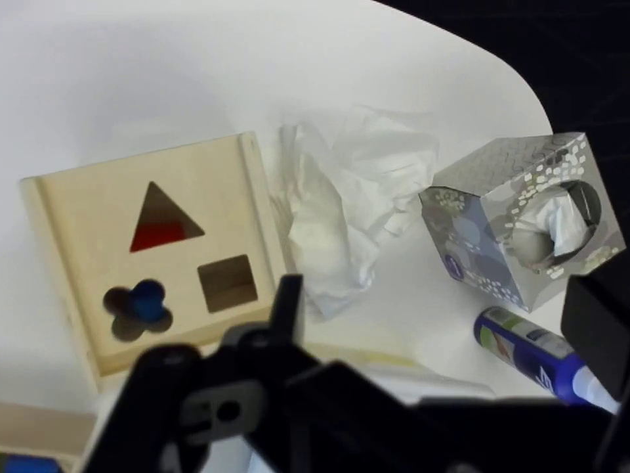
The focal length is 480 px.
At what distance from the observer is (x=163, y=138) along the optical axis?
0.44 meters

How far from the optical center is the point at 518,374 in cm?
55.8

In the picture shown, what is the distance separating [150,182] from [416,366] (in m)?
0.35

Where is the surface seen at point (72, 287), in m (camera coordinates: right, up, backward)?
(-0.152, -0.032, -0.312)

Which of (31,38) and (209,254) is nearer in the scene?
(209,254)

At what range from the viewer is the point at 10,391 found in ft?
1.45

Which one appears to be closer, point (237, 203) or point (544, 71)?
point (237, 203)

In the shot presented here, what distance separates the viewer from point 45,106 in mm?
415

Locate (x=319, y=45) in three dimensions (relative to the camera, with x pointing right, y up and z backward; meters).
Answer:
(0.005, 0.180, -0.455)

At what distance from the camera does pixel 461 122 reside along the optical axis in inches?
19.53

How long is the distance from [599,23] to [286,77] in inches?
53.20

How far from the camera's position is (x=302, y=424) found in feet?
0.31

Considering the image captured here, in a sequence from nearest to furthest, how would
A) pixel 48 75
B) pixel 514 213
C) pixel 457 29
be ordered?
pixel 514 213 → pixel 48 75 → pixel 457 29

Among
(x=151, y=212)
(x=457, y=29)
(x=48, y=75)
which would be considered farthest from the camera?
(x=457, y=29)

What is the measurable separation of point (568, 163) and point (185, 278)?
12.26 inches

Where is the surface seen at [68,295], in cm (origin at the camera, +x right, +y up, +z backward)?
(-15.1, -3.7, -30.6)

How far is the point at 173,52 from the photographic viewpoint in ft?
1.41

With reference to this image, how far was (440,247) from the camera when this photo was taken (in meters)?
0.50

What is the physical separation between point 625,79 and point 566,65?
0.741 ft

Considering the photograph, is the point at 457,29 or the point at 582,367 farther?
the point at 457,29

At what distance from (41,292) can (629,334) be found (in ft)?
1.47

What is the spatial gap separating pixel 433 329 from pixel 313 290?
0.557 ft

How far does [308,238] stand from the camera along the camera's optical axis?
1.357 feet
